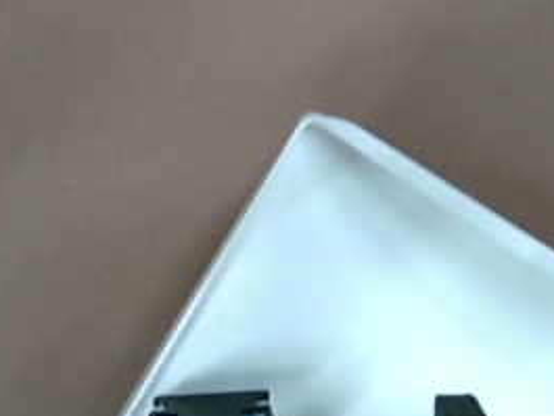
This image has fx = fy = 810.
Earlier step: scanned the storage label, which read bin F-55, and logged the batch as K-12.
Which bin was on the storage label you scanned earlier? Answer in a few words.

Bin F-55

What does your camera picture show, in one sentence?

It shows the corner of a white, shallow, rimmed tray or dish on a brown surface, with black gripper tips at the bottom edge.

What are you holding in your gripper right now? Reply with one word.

Nothing

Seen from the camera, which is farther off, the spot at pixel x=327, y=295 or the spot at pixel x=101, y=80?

spot at pixel x=101, y=80

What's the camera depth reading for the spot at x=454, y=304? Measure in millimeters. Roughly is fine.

230

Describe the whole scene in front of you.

A white, shallow tray-like object with a raised rim and a rounded corner lies on a plain brown surface. Dark parts of the gripper show at the bottom edge of the view, over the white object. Nothing else can be seen on the brown surface or in the visible part of the white object.

